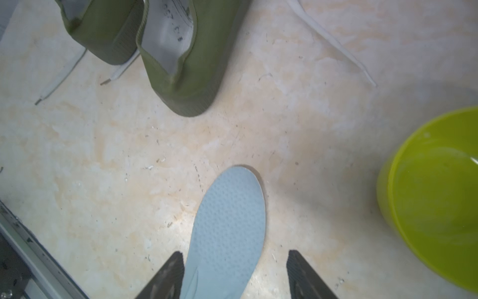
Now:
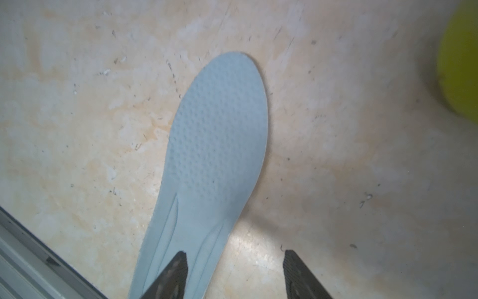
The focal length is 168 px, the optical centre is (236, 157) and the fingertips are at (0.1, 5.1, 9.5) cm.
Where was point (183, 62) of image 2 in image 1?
[206, 167]
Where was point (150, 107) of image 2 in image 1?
[180, 196]
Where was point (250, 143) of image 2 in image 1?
[252, 232]
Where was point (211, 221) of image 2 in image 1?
[223, 291]
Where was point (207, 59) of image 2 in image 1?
[223, 167]
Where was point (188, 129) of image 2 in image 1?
[208, 217]
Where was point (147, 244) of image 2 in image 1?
out of view
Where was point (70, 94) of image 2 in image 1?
[122, 180]
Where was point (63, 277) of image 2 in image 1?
out of view
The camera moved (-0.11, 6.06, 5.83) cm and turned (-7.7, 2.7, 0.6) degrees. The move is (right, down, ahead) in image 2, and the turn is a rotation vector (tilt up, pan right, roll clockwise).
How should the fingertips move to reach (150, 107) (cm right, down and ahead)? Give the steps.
Same point in image 1: (180, 196)
Lens distortion: small, but non-square pixels can throw off triangulation
Depth ~ 15.3 cm
Right of the camera ~ -7.9 cm
Down from the camera ~ -4.3 cm
Offset = (right, down, depth) - fingertips = (-7.9, -4.3, 15.3) - (0.1, 5.1, 9.5) = (-8.0, -9.4, 5.8) cm
Between the fingers? no
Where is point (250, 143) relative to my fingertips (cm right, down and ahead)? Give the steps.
Same point in image 1: (252, 232)
Lens distortion: small, but non-square pixels can throw off triangulation
Depth ~ 13.3 cm
Right of the camera = (x - centre x) * depth / focal length = (250 - 236) * 13.3 / 168 = 1.1 cm
Down from the camera = (y - centre y) * depth / focal length = (143 - 157) * 13.3 / 168 = -1.1 cm
Offset = (right, down, depth) - fingertips = (1.1, -1.1, 13.3) - (0.1, 5.1, 9.5) = (1.0, -6.2, 3.8) cm
Between the fingers? no
